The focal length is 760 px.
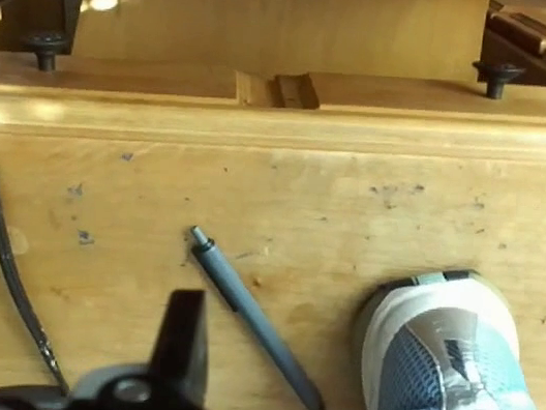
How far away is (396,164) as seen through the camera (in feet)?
1.24

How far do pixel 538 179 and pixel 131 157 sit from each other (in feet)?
0.67

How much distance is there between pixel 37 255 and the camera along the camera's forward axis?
387 mm

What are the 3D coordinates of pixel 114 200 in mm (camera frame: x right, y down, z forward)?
(-79, -2, 377)

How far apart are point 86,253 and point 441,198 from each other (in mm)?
184

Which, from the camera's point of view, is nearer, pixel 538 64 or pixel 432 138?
pixel 432 138

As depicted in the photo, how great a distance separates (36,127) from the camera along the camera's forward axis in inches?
14.31

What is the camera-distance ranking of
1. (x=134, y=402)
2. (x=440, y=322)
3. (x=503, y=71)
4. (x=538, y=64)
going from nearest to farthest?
(x=134, y=402), (x=440, y=322), (x=503, y=71), (x=538, y=64)

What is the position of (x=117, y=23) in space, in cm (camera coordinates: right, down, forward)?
(-14.1, -16.4, 69.4)

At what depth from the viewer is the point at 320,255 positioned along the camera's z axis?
15.60 inches

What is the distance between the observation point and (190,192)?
378 millimetres

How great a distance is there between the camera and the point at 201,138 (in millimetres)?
370

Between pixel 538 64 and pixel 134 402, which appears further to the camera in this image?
pixel 538 64

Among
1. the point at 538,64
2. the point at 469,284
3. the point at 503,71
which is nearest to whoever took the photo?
the point at 469,284

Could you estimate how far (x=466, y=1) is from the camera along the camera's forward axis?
2.278 feet

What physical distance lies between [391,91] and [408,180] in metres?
0.09

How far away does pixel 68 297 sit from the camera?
39.8 cm

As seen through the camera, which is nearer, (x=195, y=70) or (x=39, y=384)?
(x=39, y=384)

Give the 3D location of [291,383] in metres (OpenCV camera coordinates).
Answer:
(0.010, 0.100, 0.420)

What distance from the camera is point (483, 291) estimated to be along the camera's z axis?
384mm

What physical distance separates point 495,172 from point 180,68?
19.8 centimetres

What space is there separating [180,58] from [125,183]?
357 millimetres

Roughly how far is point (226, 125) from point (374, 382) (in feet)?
0.49
